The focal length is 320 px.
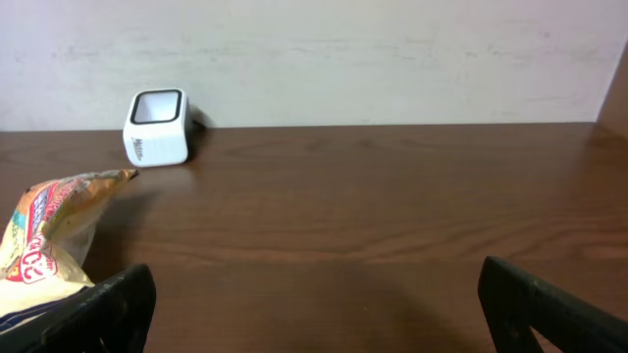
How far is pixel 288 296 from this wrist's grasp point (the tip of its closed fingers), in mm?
207

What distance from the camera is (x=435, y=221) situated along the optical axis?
1.216 ft

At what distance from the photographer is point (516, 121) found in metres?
0.608

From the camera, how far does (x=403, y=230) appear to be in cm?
35.7

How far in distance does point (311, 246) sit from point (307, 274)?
3.7cm

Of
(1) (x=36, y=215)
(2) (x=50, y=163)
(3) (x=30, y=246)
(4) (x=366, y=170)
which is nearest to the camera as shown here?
(3) (x=30, y=246)

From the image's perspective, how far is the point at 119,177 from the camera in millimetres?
345

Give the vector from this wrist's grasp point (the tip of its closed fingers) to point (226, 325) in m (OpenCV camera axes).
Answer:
(-0.070, 0.090, 0.168)

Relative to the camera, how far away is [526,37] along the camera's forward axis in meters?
0.529

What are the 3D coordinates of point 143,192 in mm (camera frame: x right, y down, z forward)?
(-229, 24, 434)

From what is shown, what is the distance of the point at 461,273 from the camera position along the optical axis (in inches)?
12.00

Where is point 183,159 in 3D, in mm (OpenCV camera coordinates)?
(-197, -24, 490)

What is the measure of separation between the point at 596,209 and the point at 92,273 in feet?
1.876

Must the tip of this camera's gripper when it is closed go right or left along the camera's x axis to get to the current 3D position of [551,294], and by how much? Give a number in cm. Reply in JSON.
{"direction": "right", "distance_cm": 5.2}

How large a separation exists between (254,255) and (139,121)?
0.298 metres

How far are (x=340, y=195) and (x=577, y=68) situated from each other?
1.644ft

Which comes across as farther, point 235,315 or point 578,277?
point 578,277

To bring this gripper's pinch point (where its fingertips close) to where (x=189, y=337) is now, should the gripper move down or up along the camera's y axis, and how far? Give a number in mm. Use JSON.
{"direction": "down", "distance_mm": 96}

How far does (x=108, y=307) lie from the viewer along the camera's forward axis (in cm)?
7.3

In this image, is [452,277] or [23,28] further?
[23,28]

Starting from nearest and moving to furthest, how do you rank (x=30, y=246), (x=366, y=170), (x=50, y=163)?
(x=30, y=246) < (x=366, y=170) < (x=50, y=163)

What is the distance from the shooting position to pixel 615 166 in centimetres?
46.8

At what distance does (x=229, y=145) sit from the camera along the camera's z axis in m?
0.550

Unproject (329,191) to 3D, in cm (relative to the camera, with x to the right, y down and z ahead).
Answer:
(2.4, 2.2, 42.6)

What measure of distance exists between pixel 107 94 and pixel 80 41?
9.2 cm

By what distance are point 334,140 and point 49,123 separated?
0.548m

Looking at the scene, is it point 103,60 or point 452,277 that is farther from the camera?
point 103,60
